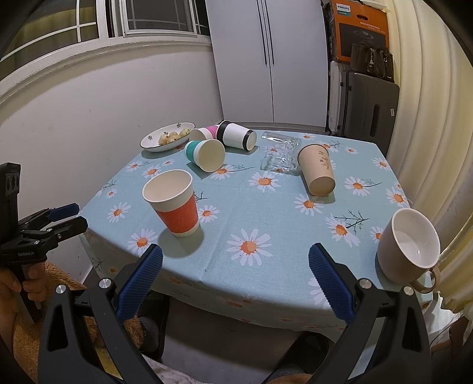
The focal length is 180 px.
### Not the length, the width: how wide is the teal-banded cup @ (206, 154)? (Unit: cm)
That'd be about 8.9 centimeters.

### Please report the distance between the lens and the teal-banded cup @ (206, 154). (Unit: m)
0.386 meters, roughly.

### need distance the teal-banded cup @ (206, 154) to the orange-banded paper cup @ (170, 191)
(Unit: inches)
I'd say 5.8 inches.

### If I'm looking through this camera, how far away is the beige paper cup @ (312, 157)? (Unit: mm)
I'd estimate 309 millimeters.

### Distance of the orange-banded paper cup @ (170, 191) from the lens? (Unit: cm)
Around 27.3 centimeters.

